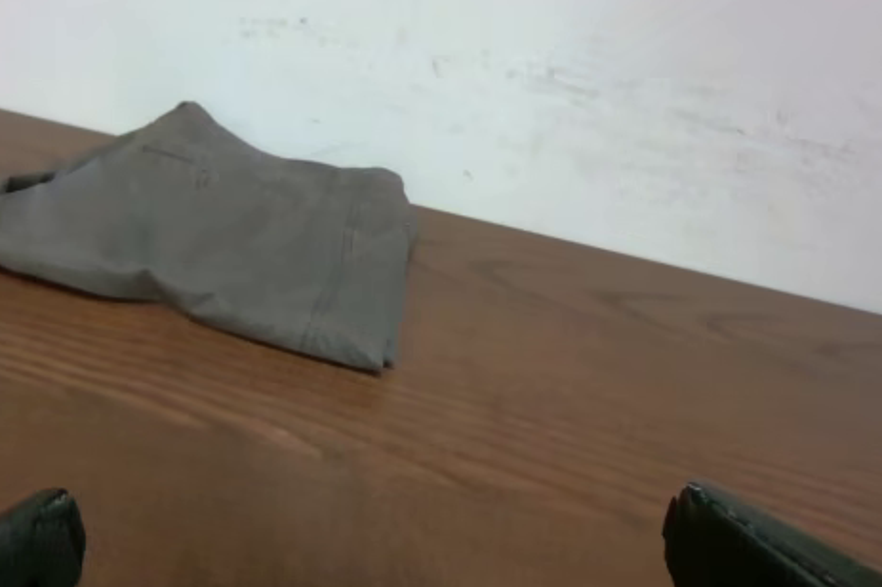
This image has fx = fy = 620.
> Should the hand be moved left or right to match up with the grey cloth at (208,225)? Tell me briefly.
Left, no doubt.
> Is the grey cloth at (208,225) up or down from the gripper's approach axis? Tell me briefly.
Go down.
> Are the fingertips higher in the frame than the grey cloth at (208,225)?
No.
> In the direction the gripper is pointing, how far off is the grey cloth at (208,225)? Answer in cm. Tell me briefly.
The grey cloth at (208,225): 33.9cm.
